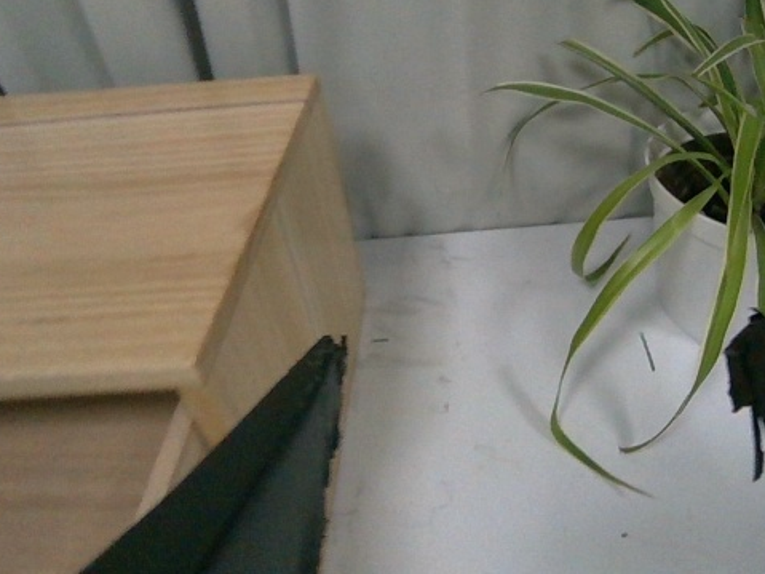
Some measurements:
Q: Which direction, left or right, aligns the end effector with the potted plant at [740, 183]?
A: right
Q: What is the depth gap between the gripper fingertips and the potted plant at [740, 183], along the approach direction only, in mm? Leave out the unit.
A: 252
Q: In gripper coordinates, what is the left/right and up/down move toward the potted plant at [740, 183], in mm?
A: 155 right and 109 down
